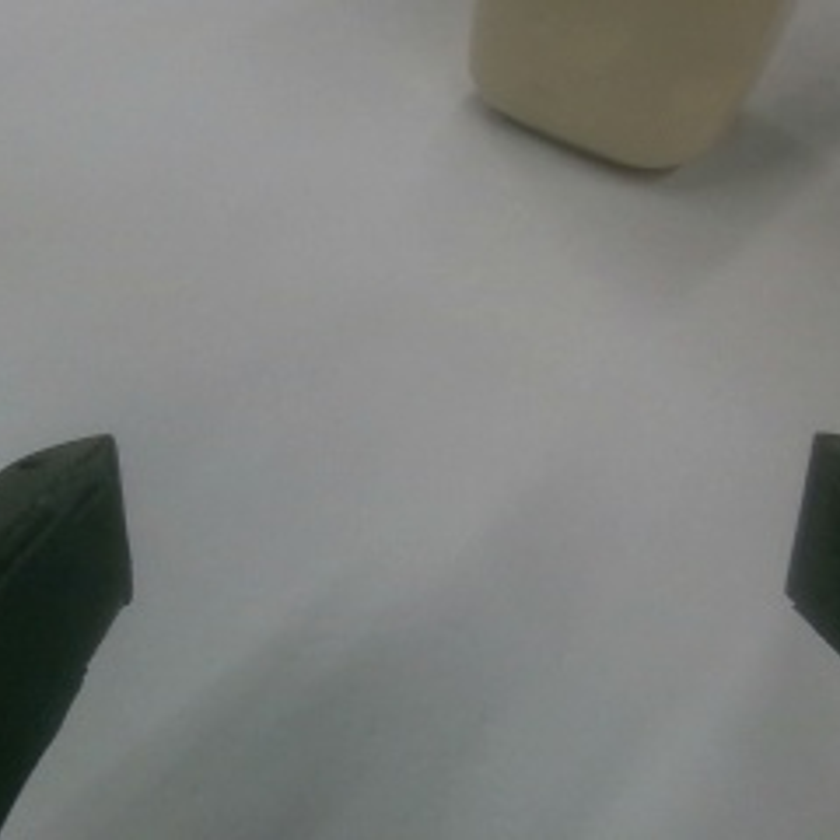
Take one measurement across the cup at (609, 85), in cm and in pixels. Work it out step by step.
Actual size ≈ 7.8 cm
Edge pixels: (474, 85), (750, 85)
Size in the image = 750 - 474 = 276 px
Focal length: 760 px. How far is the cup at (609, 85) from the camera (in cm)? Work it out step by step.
Depth = focal length · actual size / size in the image = 760 · 7.8 / 276 = 21.5 cm
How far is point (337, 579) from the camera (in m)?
0.146
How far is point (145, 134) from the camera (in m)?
0.227
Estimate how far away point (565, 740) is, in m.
0.131
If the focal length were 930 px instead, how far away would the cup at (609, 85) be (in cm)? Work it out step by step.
Depth = focal length · actual size / size in the image = 930 · 7.8 / 276 = 26.3 cm
